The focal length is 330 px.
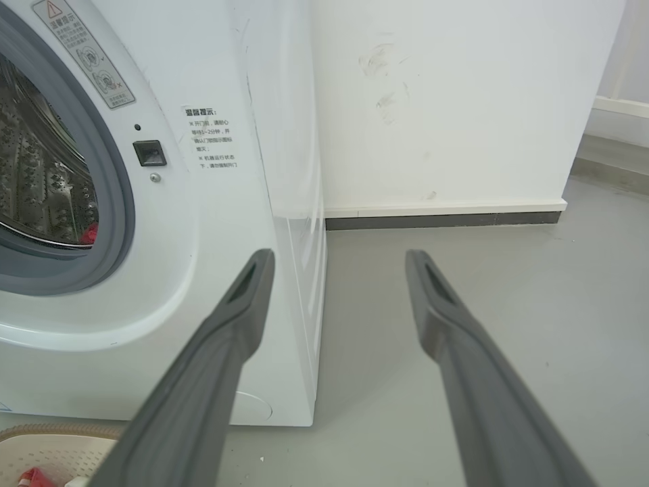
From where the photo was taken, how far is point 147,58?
8.94 inches

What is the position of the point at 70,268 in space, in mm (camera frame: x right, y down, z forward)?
(-293, 29, 387)

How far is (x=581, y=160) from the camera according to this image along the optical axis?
1158 millimetres

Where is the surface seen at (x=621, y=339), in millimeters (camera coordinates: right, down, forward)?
(590, 191, 628)

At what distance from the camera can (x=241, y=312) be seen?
0.281 feet

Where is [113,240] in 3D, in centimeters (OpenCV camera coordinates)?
(-21.7, -0.3, 34.8)

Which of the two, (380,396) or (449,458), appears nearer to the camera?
(449,458)

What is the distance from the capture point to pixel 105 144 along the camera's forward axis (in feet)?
0.946

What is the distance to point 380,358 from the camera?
2.155 feet

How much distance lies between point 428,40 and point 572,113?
398 millimetres

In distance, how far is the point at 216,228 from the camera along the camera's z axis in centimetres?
30.9

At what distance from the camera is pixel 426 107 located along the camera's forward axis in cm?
79.3

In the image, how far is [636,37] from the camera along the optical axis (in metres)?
1.059

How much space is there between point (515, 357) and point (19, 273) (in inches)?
31.19

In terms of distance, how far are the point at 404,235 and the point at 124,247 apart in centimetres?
76.9

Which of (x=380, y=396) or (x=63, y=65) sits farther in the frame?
(x=380, y=396)

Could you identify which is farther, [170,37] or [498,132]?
[498,132]

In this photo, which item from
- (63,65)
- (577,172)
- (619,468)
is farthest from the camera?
(577,172)

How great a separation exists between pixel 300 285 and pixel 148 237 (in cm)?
18.8

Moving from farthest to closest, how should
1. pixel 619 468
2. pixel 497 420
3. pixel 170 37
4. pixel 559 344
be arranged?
pixel 559 344 → pixel 619 468 → pixel 170 37 → pixel 497 420

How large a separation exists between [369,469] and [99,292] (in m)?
0.454

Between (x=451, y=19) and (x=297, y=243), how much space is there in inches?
24.18

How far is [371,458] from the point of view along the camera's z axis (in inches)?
20.27
